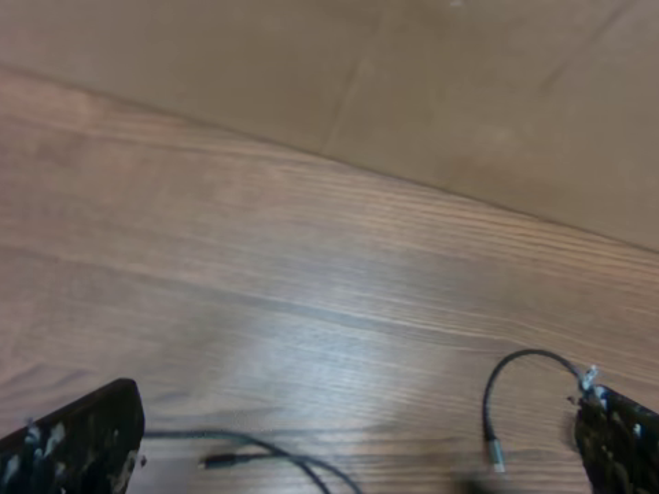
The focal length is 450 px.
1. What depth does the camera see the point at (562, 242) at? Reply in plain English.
Looking through the camera, the point at (562, 242) is about 0.513 meters away.
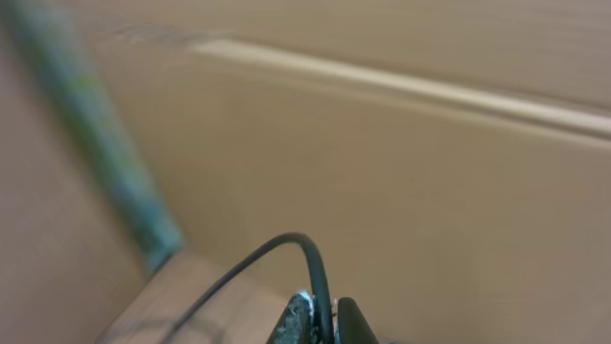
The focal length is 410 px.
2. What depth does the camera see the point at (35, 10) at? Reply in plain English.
Looking through the camera, the point at (35, 10) is about 0.449 meters away.
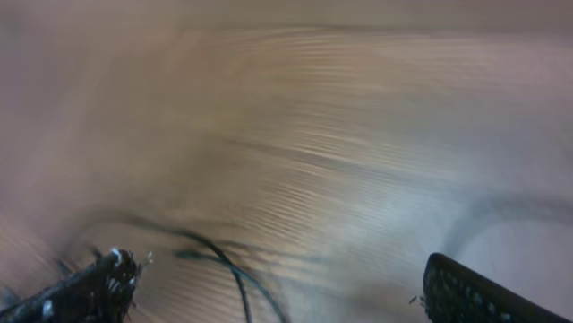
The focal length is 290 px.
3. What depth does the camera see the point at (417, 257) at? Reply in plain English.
Looking through the camera, the point at (417, 257) is about 0.243 meters away.
